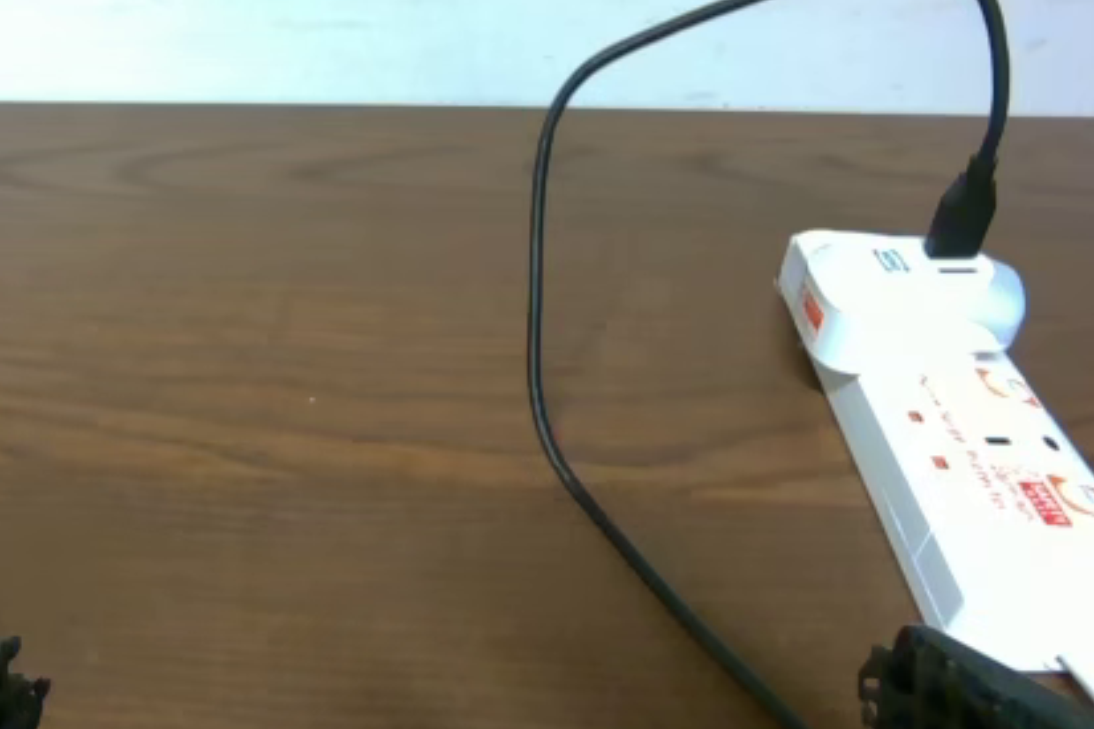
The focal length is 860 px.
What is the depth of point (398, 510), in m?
0.291
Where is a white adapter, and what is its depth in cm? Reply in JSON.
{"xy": [1039, 584], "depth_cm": 23.2}
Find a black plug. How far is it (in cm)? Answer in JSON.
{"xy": [957, 231], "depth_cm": 29.2}
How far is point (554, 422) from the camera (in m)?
0.323
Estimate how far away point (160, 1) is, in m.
0.547
